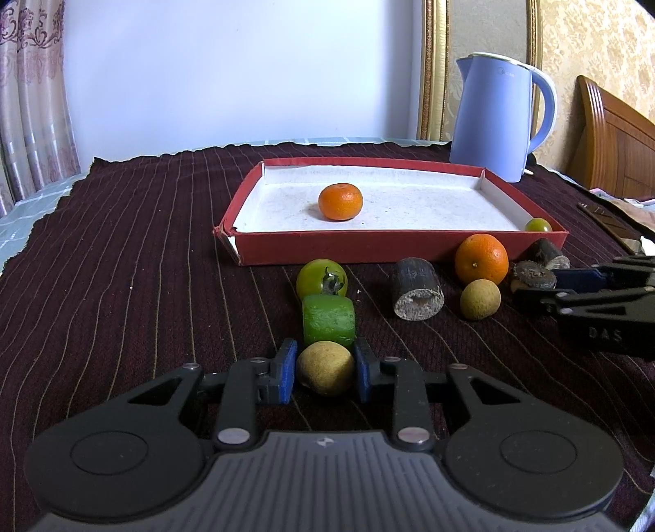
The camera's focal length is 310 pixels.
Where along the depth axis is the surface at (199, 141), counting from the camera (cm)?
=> 86.8 cm
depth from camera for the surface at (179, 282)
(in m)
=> 0.221 m
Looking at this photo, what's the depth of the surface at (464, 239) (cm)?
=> 23.0 cm
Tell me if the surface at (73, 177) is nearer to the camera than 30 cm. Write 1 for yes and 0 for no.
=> 0
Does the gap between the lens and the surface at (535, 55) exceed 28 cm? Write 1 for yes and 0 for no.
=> 1
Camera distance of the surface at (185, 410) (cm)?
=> 7.1 cm
